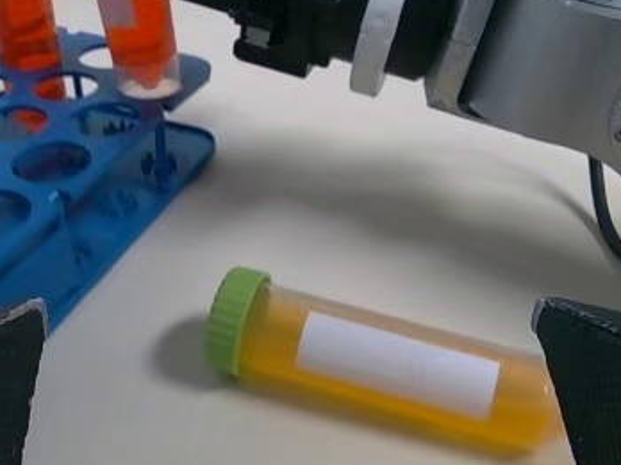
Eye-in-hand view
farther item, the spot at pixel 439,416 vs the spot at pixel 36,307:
spot at pixel 439,416
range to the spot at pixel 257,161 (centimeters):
33.3
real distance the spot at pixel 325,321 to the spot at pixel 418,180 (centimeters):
13.1
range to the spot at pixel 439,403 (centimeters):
20.3
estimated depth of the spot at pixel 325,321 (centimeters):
21.1
